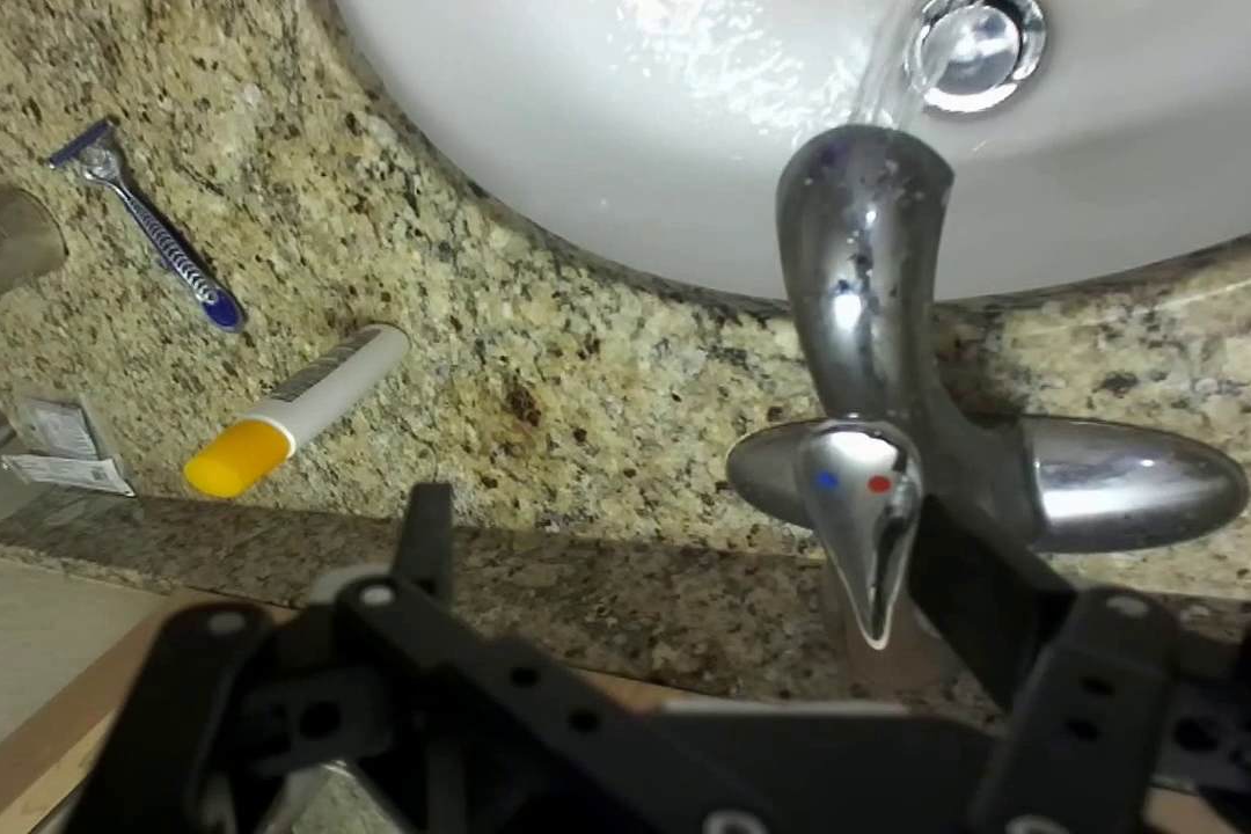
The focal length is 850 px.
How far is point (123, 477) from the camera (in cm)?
66.1
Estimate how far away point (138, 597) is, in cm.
55.0
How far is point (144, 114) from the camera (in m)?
0.42
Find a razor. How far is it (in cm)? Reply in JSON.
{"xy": [156, 225], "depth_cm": 45.2}
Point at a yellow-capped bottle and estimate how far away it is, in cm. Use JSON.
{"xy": [299, 403], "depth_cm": 35.6}
